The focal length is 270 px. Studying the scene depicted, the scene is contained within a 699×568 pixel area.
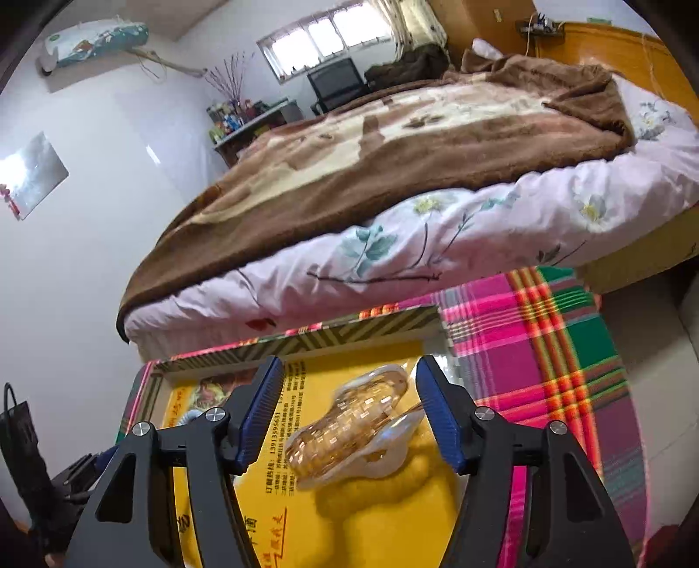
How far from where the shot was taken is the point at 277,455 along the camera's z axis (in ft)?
0.55

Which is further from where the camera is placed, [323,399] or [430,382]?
[323,399]

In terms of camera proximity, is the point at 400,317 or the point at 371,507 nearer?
the point at 371,507

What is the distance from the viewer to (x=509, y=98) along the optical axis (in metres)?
0.65

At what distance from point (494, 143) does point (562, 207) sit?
26.7cm

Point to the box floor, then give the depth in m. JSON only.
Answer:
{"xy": [392, 516], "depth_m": 0.115}

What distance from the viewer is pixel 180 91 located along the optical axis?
5.001 ft

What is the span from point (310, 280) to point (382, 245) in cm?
12.1

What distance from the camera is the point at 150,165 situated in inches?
51.36

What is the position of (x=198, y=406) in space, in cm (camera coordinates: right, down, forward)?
(-15.6, 11.9, 23.3)

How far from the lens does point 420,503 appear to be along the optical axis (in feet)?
0.38

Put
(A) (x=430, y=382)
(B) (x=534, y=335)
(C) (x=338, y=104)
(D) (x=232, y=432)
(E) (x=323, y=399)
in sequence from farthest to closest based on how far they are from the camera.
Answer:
(C) (x=338, y=104)
(E) (x=323, y=399)
(B) (x=534, y=335)
(A) (x=430, y=382)
(D) (x=232, y=432)

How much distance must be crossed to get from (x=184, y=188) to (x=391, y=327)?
202.8cm

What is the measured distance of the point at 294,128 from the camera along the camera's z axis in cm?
134.3

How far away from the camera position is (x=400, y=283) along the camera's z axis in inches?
14.55

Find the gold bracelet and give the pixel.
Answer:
(349,425)

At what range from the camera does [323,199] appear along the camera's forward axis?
525mm

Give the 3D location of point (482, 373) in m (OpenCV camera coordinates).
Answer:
(0.088, 0.052, 0.154)

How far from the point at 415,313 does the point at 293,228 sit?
366 millimetres
